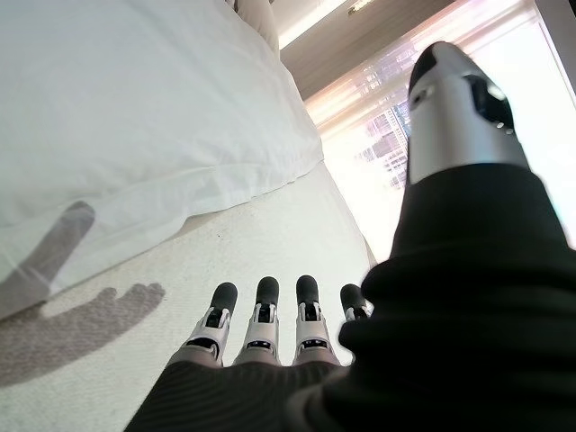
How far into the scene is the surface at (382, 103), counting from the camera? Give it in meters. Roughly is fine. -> Around 2.16 m.
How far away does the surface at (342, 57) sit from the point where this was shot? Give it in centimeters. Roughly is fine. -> Depth: 206 cm.
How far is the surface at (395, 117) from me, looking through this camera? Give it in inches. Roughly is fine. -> About 86 in.
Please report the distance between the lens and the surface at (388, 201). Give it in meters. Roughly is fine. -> Its depth is about 2.43 m.
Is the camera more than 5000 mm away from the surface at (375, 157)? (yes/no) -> No.
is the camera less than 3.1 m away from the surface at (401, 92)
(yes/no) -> Yes.
